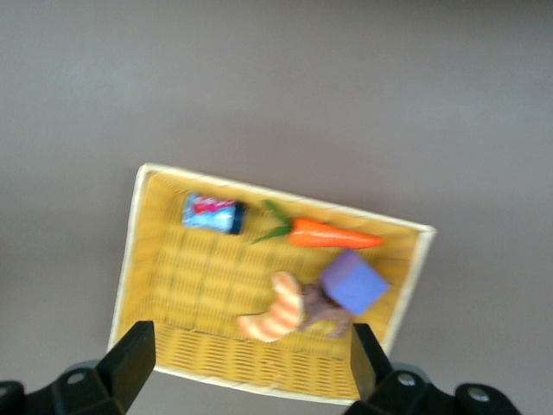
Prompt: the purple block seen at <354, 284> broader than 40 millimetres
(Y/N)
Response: Y

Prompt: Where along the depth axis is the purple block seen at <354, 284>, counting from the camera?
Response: 45.5 centimetres, roughly.

